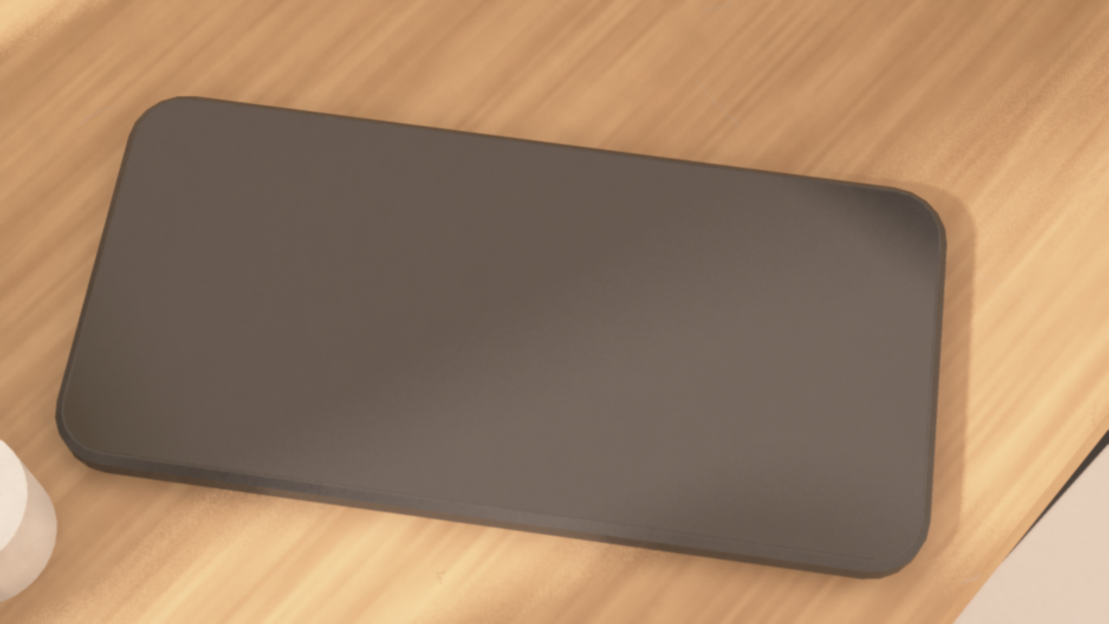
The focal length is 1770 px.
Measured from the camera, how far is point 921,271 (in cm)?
33.8

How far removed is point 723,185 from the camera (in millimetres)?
345

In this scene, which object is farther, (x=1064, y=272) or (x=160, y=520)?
(x=1064, y=272)

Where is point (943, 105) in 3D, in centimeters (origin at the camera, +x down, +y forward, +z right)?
(-4.2, 36.2, 7.9)

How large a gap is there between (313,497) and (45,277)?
0.235 ft

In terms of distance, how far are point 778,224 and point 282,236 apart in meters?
0.095

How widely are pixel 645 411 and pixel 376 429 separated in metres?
0.049

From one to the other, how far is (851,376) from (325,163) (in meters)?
0.109

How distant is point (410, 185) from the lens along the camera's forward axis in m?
0.344

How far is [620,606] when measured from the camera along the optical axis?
0.320 m

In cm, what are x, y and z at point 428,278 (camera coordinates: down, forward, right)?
(-0.6, 33.6, -2.4)

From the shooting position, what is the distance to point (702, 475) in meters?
0.321

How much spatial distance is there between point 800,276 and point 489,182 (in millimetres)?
63

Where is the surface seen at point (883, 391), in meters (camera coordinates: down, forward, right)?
(0.015, 0.328, 0.061)

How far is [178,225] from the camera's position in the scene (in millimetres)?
340

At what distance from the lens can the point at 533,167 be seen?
0.346 m

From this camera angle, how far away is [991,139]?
0.359m

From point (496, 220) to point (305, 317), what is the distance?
41 millimetres

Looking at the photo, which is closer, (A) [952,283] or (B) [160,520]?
(B) [160,520]

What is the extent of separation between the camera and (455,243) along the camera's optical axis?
0.339 metres
